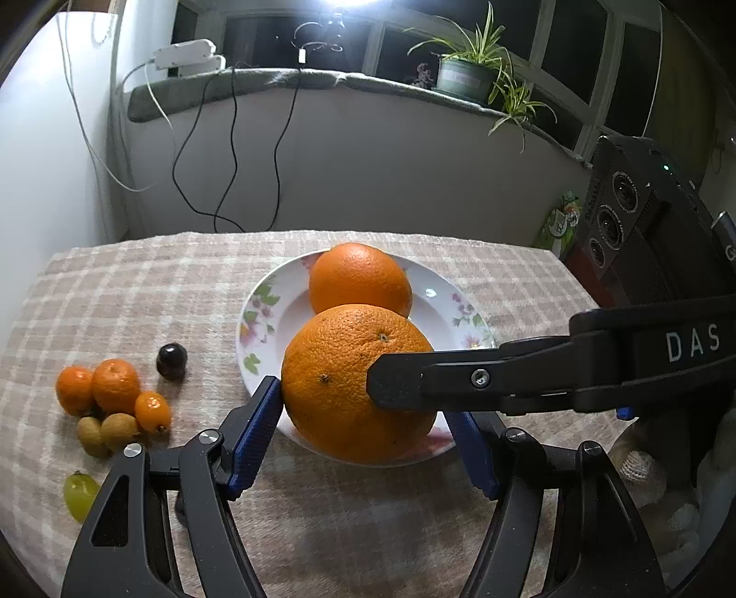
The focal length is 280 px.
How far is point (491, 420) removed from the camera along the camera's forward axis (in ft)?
0.27

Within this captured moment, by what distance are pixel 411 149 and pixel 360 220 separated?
0.20 metres

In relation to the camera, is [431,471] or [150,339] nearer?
[431,471]

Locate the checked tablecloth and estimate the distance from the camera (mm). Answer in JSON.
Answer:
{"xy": [137, 285], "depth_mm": 211}

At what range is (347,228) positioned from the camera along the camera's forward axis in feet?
2.13

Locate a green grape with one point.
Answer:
(80, 495)

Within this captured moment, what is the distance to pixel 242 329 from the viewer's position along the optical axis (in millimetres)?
162

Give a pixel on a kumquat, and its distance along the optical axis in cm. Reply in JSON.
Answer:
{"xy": [152, 411], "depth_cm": 12.5}

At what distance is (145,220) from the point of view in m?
0.47

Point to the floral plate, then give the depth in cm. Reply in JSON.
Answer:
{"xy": [248, 322], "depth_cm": 16.9}

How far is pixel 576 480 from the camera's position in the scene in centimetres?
5.3

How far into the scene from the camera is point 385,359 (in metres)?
0.09

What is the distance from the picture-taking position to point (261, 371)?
5.91 inches

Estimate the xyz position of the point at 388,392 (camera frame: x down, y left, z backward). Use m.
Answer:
(0.028, -0.008, -0.089)

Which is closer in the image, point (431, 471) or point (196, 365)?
point (431, 471)

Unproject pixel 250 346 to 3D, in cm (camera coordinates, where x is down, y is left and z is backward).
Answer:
(2.4, 6.7, -15.8)

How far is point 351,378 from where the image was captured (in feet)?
0.33

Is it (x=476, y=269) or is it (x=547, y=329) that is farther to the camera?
(x=476, y=269)

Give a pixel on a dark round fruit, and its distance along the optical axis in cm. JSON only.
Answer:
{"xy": [171, 361], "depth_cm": 15.3}

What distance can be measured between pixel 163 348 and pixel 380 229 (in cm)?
58.7

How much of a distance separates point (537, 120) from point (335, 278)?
6.151 ft

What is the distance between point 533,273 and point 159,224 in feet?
2.39
